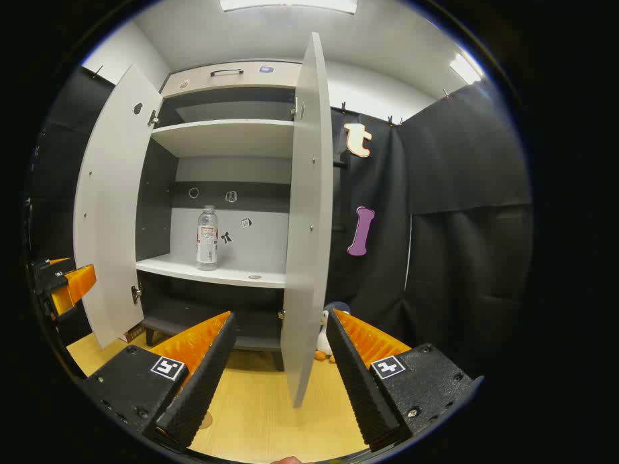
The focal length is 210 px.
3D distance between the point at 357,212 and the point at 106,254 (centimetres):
120.7
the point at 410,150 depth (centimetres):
120.6
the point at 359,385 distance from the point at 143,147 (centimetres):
72.9
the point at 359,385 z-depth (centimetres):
6.8
